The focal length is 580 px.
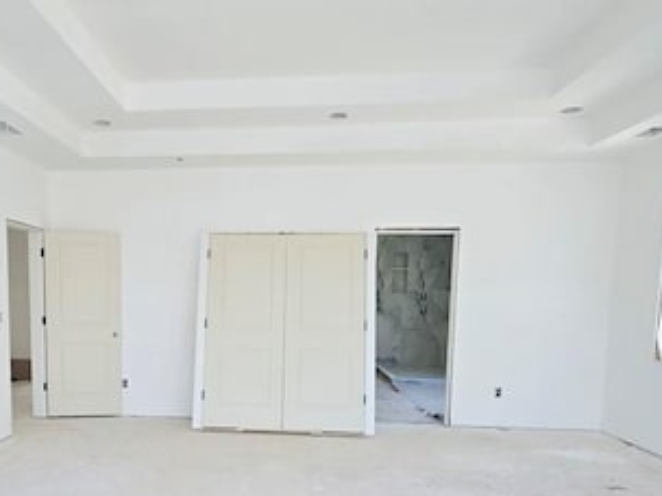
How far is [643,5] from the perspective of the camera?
148 inches

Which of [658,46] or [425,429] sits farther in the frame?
[425,429]

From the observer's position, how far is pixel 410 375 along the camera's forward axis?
9.93 metres

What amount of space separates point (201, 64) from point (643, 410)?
15.4ft

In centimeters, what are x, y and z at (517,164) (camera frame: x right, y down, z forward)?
(168, -72, 626)

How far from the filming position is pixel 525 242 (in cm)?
622

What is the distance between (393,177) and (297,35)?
95.1 inches

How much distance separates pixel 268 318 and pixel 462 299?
1.93 metres

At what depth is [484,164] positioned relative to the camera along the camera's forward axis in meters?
6.22

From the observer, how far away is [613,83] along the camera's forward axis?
15.1 feet

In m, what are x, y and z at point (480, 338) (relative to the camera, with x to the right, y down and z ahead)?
(1.42, 0.95, 6.11)

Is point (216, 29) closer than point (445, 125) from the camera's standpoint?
Yes

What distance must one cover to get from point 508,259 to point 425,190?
1053mm

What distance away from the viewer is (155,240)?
19.6 ft

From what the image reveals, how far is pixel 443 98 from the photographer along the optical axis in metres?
4.88

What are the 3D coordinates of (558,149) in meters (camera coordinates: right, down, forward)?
(1.86, -0.77, 5.72)

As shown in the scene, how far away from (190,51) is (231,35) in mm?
377

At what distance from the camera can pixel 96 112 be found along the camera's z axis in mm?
4674

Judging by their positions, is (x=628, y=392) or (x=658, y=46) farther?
(x=628, y=392)

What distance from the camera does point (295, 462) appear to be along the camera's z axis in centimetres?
452

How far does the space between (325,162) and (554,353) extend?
2.91 m
